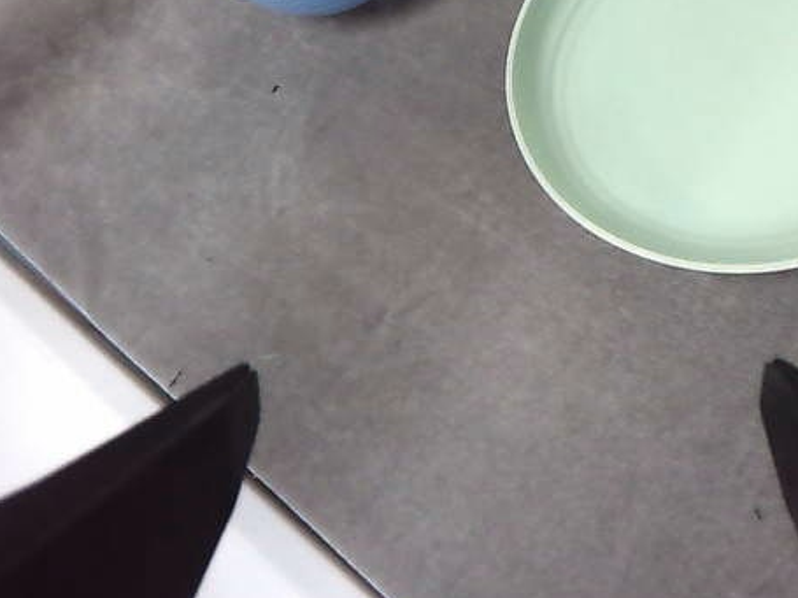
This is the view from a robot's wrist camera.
1. the move, not forward, that aims the claw at the green plate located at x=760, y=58 (centimetres)? No need to be exact. Number only. Positive means right and down.
11, 0
